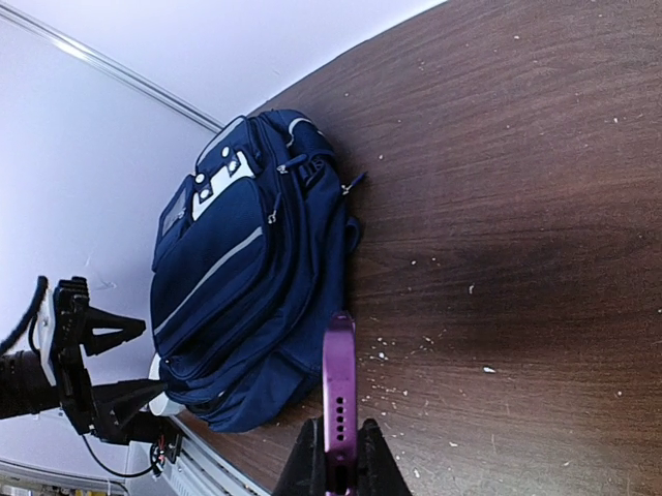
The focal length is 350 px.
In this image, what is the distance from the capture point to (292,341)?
33.1cm

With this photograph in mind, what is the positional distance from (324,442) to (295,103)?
662mm

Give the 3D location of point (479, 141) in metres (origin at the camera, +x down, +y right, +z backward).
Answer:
(-0.104, 0.142, -0.317)

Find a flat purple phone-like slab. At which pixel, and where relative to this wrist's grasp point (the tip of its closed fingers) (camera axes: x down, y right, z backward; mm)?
(337,382), offset (-24, -1, 18)

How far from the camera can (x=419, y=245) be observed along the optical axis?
32.8 centimetres

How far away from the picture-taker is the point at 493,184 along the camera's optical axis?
0.291 meters

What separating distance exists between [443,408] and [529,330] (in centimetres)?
9.1

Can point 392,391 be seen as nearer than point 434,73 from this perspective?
Yes

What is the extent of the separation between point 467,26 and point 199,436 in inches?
28.50

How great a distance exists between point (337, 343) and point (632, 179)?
26.7 centimetres

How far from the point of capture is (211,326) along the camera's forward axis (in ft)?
1.150

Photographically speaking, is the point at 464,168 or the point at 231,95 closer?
the point at 464,168

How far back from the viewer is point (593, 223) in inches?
8.46

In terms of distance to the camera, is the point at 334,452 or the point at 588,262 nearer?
the point at 334,452

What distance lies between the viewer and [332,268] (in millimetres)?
354

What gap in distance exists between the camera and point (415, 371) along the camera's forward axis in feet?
0.919

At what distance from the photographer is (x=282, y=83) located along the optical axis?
0.744 meters

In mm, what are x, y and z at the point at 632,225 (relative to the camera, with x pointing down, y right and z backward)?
(-15, 215, -191)
